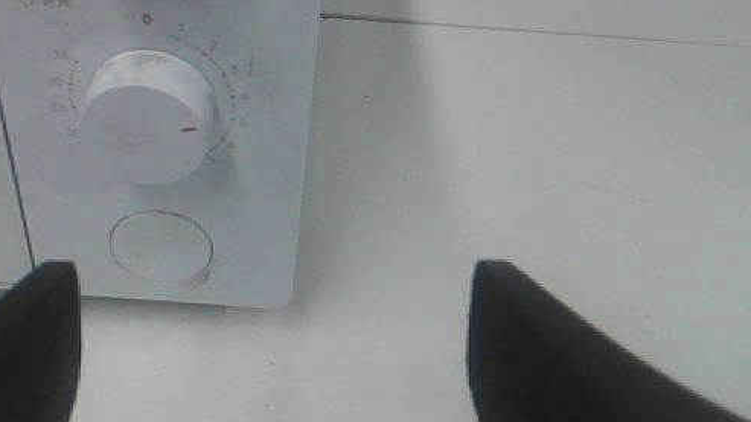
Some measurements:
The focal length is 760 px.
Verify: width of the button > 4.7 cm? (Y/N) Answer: N
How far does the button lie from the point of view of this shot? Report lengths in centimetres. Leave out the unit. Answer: 26.0
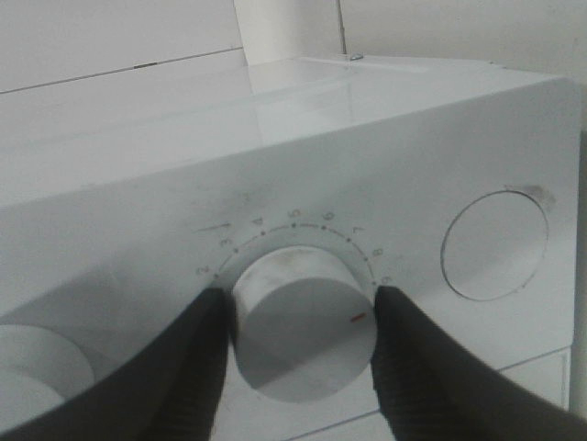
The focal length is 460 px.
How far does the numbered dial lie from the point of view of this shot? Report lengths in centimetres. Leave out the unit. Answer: 10.9
